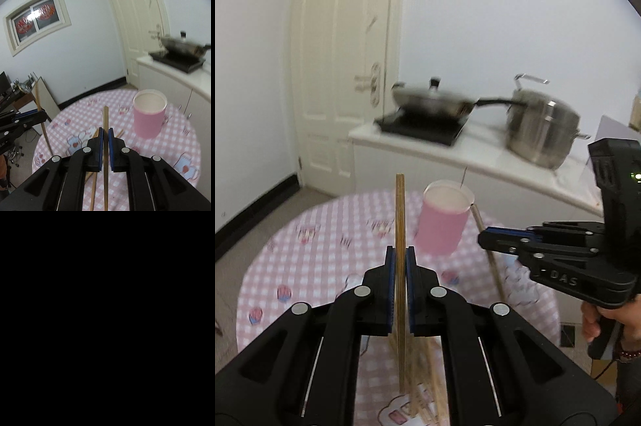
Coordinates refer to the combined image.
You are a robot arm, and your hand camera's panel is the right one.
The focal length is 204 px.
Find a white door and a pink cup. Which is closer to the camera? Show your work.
White door: pixel (340, 92), depth: about 108.5 cm
Pink cup: pixel (442, 223), depth: about 30.1 cm
Comparison: 30.1 < 108.5
Closer to the camera: pink cup
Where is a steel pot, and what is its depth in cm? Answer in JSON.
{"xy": [542, 131], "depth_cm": 50.7}
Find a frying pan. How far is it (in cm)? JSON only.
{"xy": [432, 102], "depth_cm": 57.9}
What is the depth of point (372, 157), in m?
0.65
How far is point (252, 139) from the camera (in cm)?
116.2
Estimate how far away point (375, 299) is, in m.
0.08
